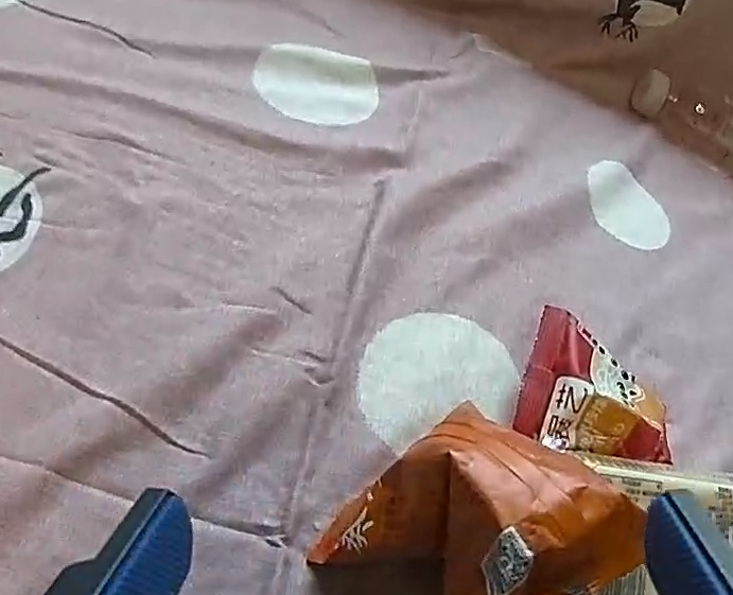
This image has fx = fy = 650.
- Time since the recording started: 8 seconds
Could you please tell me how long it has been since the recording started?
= 8 seconds
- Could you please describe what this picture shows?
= An orange packet, a smaller red packet and a partly hidden printed item lie on a wrinkled pinkish cloth with white spots, with a clear plastic bottle near the upper right and two blue gripper fingers at the bottom edge.
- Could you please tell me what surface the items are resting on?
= A wrinkled, pinkish patterned cloth
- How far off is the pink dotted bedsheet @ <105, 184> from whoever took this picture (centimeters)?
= 23.7
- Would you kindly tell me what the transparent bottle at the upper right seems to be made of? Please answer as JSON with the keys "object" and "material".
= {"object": "transparent bottle", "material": "plastic"}
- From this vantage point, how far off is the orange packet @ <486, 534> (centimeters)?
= 14.6
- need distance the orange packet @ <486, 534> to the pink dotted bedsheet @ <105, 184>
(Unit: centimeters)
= 18.8
